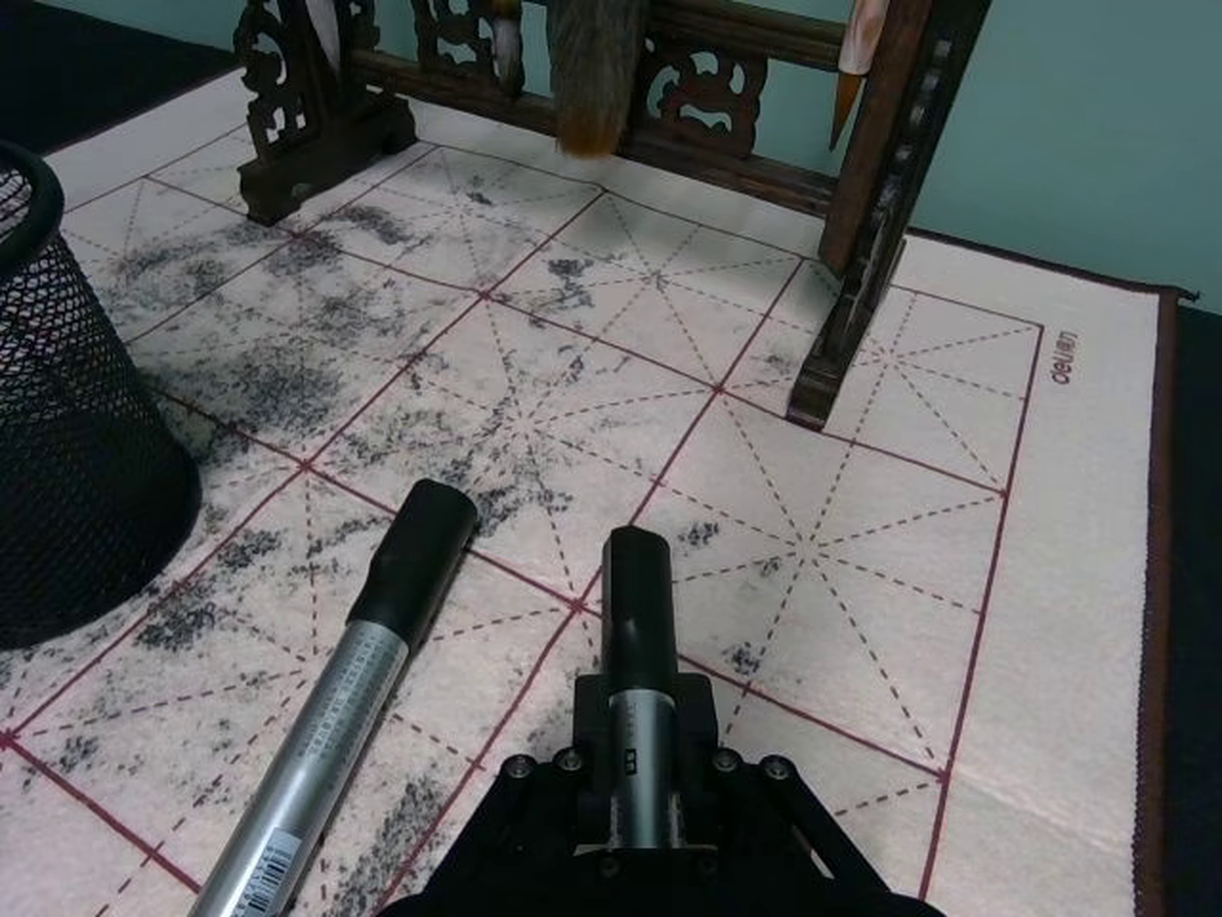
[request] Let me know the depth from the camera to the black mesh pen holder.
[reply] About 18.2 centimeters
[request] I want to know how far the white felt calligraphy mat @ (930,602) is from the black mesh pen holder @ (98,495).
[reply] About 21.7 centimeters
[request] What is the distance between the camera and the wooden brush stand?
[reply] About 24.4 centimeters
